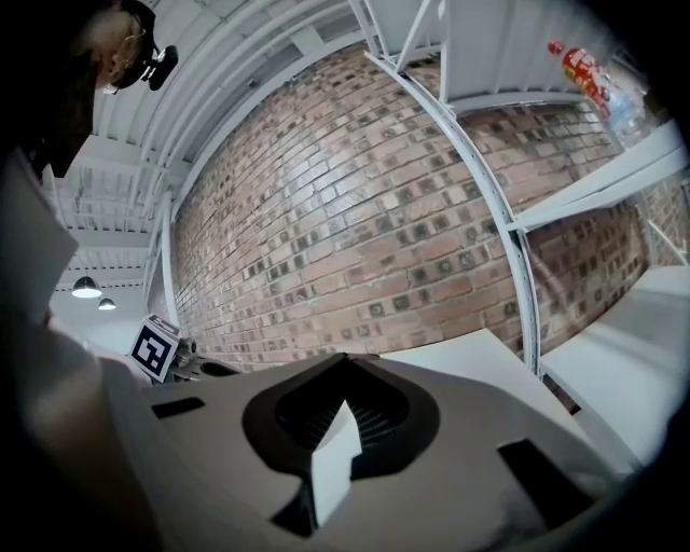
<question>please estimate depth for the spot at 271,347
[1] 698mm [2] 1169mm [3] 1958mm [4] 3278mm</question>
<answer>[1]</answer>
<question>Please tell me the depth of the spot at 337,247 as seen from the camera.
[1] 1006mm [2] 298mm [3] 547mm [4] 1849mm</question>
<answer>[3]</answer>
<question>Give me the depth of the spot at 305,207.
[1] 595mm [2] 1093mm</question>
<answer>[1]</answer>
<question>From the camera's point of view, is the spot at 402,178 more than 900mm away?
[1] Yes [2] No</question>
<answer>[2]</answer>
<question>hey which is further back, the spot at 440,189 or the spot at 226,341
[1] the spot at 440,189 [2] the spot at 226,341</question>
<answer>[2]</answer>
